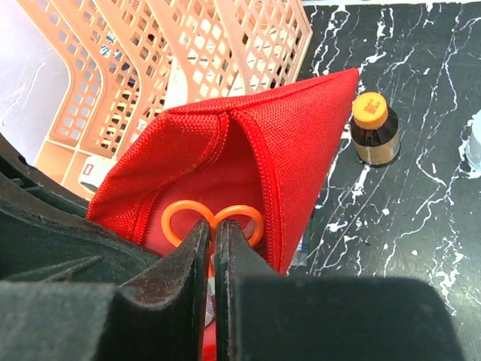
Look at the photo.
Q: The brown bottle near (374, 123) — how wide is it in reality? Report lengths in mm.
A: 41
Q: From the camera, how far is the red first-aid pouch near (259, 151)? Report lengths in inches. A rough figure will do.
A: 5
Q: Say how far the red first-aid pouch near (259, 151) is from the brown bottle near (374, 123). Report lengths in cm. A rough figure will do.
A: 21
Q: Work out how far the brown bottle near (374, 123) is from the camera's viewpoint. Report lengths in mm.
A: 298
